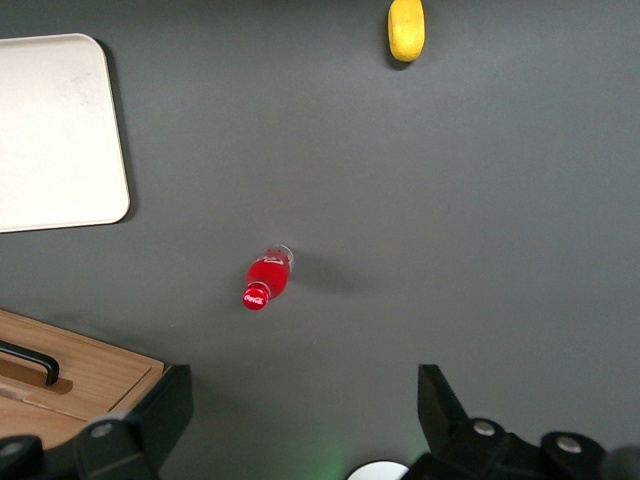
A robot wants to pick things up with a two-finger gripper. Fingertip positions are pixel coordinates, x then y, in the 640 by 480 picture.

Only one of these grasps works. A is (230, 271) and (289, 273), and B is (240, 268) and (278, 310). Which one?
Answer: B

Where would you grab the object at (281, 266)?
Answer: [[230, 284], [289, 284]]

